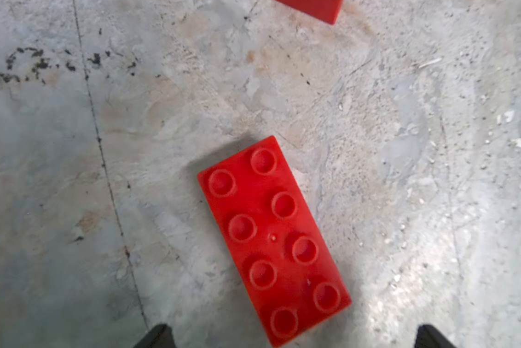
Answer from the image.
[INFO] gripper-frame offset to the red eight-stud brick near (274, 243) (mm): left: 7, up: 12, forward: 24
